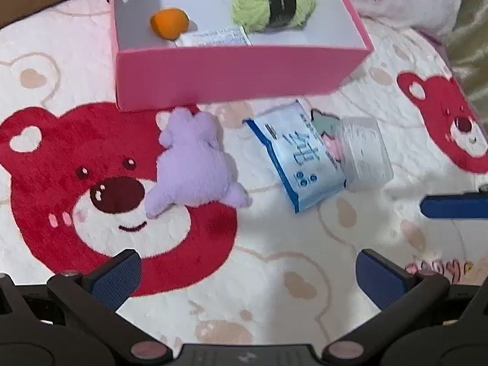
I need to know which of the purple plush toy at (195, 173) and the blue-and-white tissue pack at (309, 173) is farther from the camera. blue-and-white tissue pack
Please report the distance between the lens and the orange sponge egg at (169, 23). (in millimetres) 366
how long the blue-and-white tissue pack at (309, 173) in real life
(in millimetres) 120
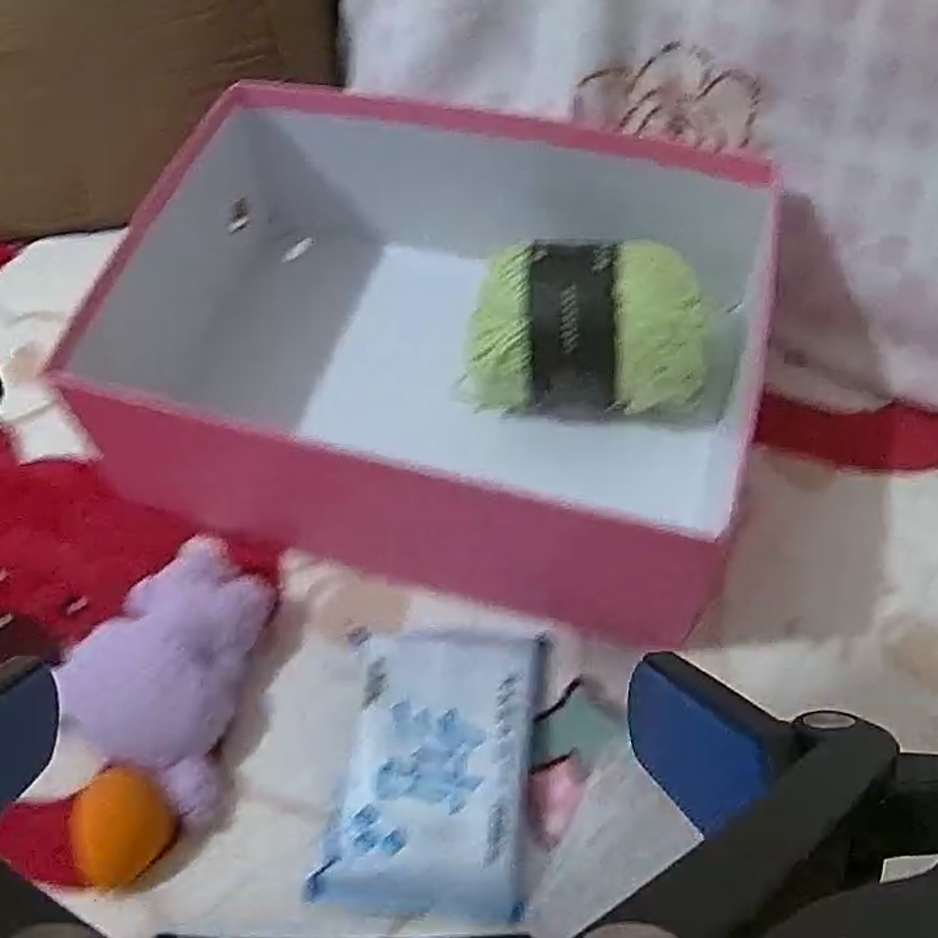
I need to know which of the pink box at (261, 359) and the purple plush toy at (152, 683) is farther from the camera. pink box
Please report the distance between the lens and the small white tissue packet at (427, 824). (in millimetres) 360
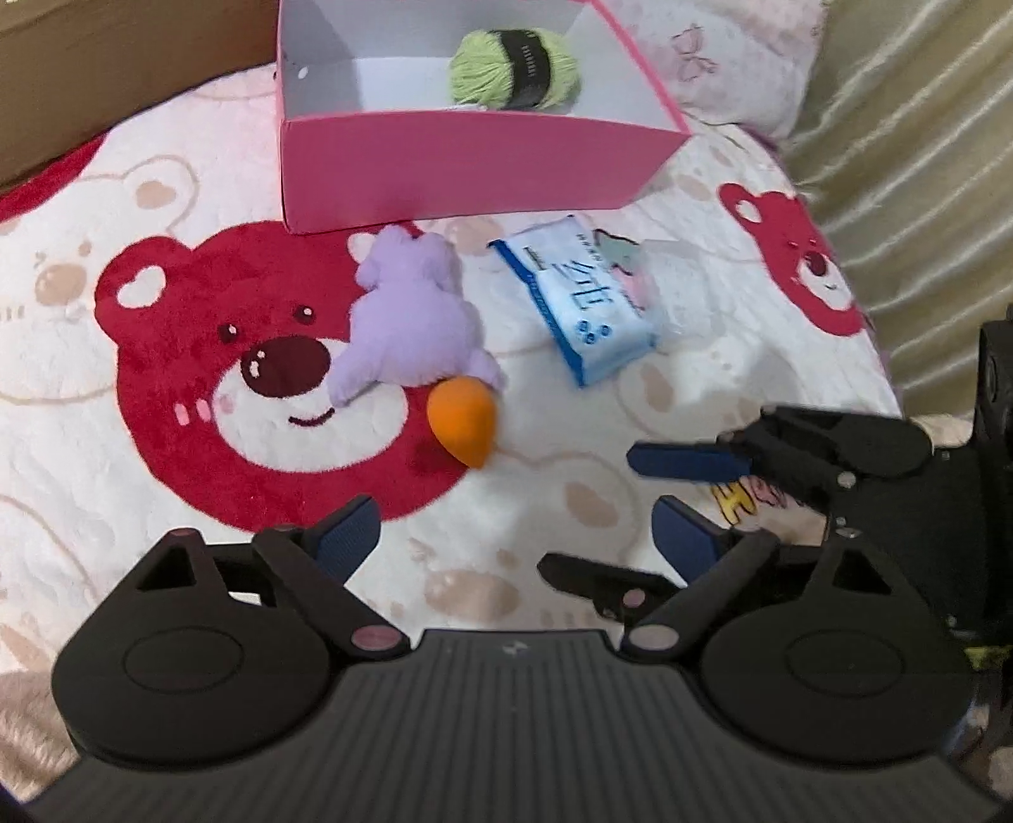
I need to know which of the pillow at (733, 61) and the purple plush toy at (416, 332) is farther from the camera. pillow
Please report the distance between the lens and the pink box at (374, 138). (in millimetres) 220
